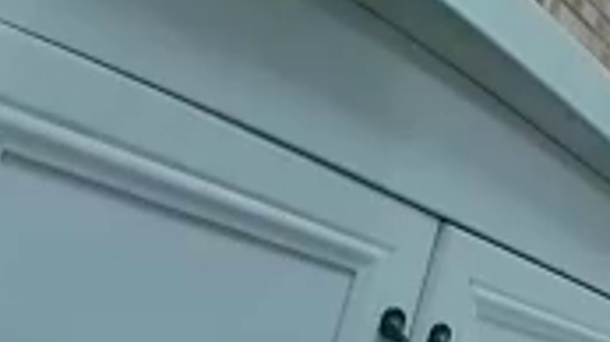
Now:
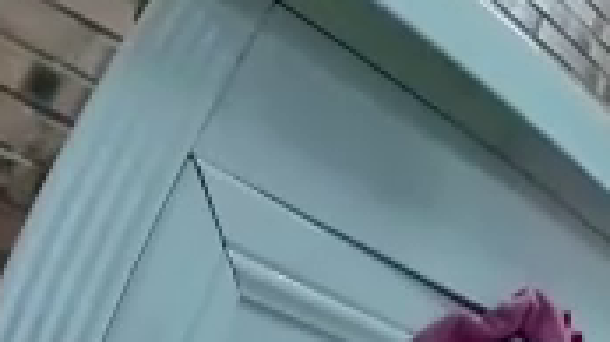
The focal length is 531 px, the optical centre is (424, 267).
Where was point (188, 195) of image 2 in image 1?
out of view
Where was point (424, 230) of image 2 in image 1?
[233, 66]
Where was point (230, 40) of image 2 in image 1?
out of view
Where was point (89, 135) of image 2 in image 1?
out of view
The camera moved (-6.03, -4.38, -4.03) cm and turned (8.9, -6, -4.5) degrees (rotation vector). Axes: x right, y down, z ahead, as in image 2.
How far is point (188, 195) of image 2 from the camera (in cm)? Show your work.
Match in image 1: out of view, so can't triangulate
Estimated depth ≈ 23.1 cm
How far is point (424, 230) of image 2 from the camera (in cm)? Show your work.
Match in image 1: (233, 66)
Lens distortion: too large to triangulate
Estimated depth ≈ 30.2 cm
